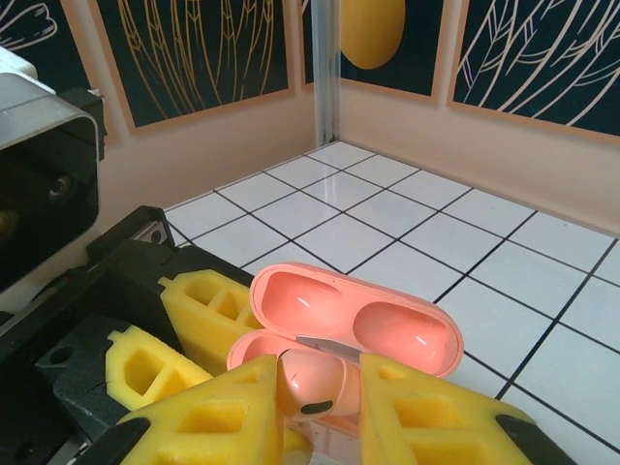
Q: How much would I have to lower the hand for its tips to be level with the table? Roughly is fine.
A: 219 mm
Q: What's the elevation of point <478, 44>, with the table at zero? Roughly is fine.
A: 200 mm
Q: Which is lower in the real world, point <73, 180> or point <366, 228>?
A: Point <366, 228>
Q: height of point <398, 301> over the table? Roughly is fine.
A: 227 mm
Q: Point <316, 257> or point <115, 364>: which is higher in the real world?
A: Point <115, 364>
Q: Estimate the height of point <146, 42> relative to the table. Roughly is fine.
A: 225 mm
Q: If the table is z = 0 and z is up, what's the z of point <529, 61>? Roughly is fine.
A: 185 mm
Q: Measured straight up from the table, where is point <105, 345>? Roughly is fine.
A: 215 mm
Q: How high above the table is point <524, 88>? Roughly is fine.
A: 150 mm
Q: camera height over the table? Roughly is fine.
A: 300 mm
